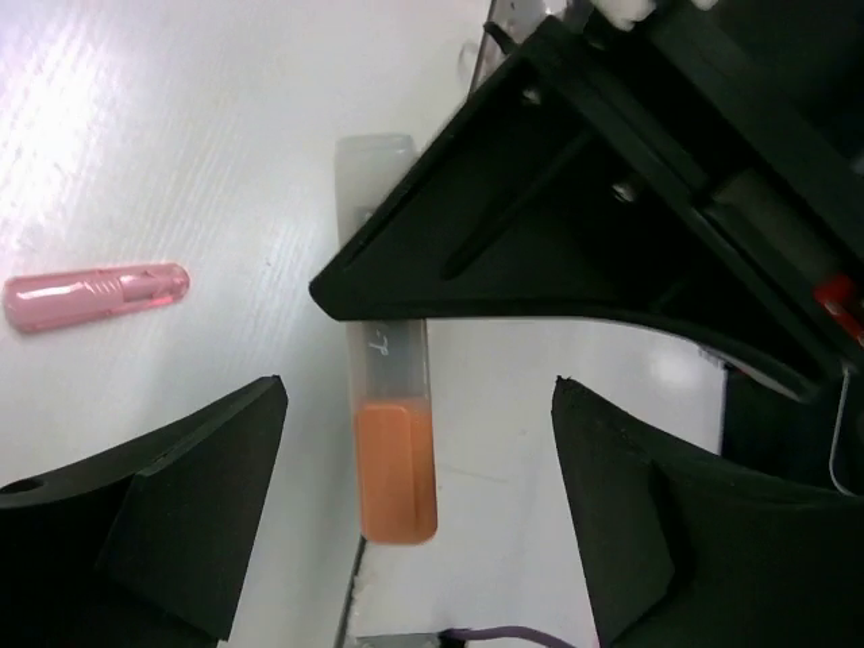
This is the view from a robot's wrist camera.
1. Suppose the image is mirrored so that its top and bottom trade places. Is the pink marker at (43, 303) then on the left or right side? Return JSON.
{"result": "left"}
2. Which of the orange marker at (388, 351) or the pink marker at (43, 303) would come nearer the other if slid rightward in the camera's view? Return JSON.
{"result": "the pink marker"}
3. To touch the orange marker at (388, 351), would the camera have to travel farther than the pink marker at (43, 303) is from it? Return JSON.
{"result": "no"}
